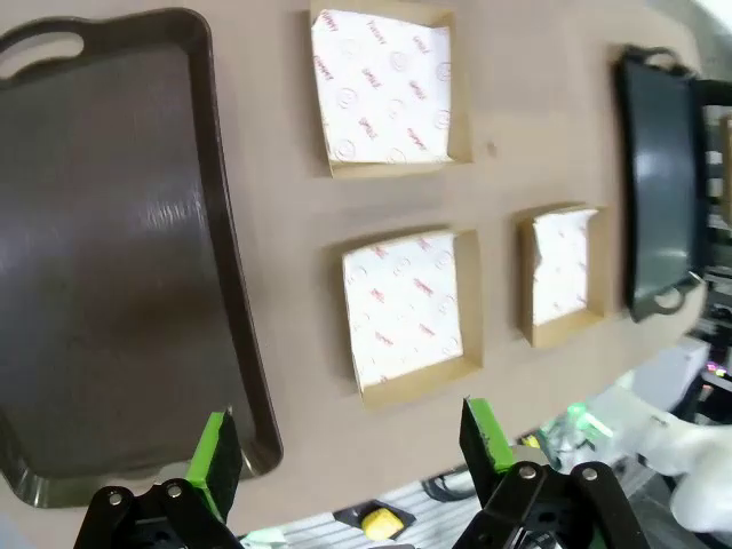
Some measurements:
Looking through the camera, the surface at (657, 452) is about 61.2 centimetres away.
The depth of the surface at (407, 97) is 34.0 centimetres.
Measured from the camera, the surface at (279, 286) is 33.8 centimetres away.
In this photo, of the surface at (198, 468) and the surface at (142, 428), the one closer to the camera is the surface at (198, 468).
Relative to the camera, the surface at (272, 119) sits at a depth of 30.6 centimetres.
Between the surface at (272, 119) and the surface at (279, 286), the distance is 13.6 centimetres.
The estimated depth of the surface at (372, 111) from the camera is 33.2 centimetres.
